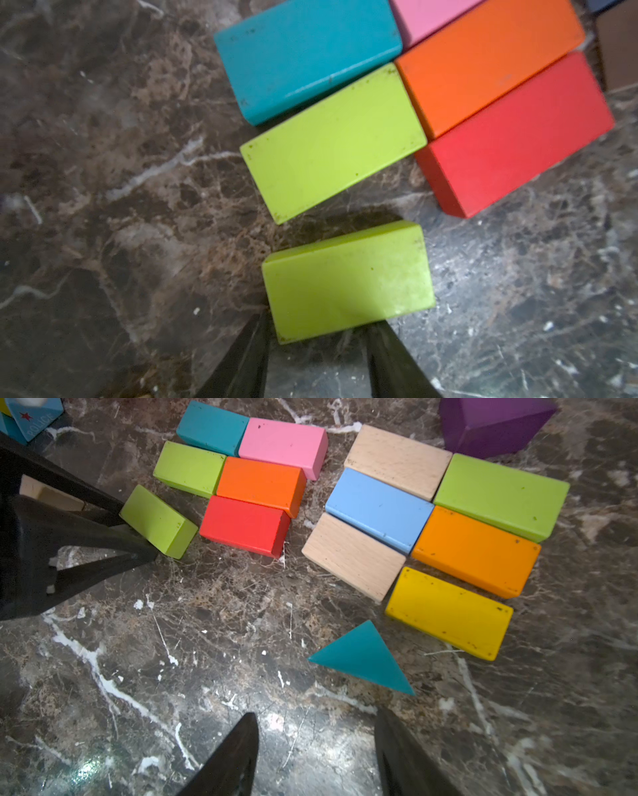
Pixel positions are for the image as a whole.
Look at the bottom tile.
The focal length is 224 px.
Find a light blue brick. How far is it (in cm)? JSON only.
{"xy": [379, 507], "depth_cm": 13.8}
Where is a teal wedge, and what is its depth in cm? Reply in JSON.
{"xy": [362, 660], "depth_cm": 11.5}
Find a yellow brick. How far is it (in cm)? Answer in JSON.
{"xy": [449, 611], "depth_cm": 12.4}
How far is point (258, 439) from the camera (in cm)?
16.2
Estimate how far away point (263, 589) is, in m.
0.17
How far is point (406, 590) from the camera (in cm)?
12.9
